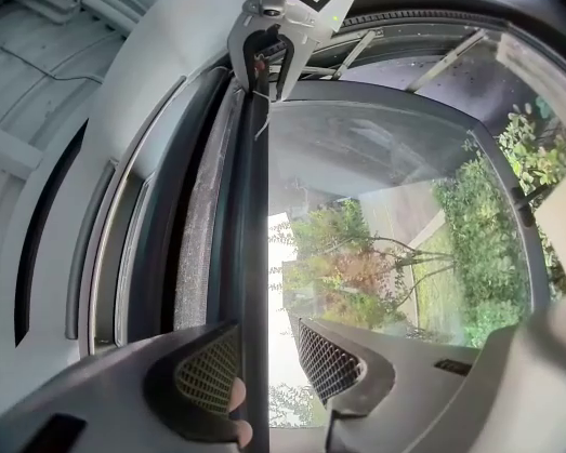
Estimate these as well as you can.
The range from the camera to the spot at pixel column 225, row 279 is 9.9 centimeters.
The spot at pixel column 172, row 230 lies at roughly 14.1 centimeters from the camera.
The direct distance between the spot at pixel column 185, row 174 and the spot at pixel column 341, row 355 works out to 20.9 centimeters.
The spot at pixel column 172, row 230 and the spot at pixel column 199, row 154 are 10.0 centimeters apart.
The spot at pixel column 341, row 355 lies at roughly 5.7 centimeters from the camera.
The camera's distance to the spot at pixel column 199, row 154 is greater than its distance to the spot at pixel column 141, row 229 by 4.9 centimeters.
Between the spot at pixel column 185, row 174 and the spot at pixel column 287, row 101, the greater distance from the camera belongs to the spot at pixel column 287, row 101.
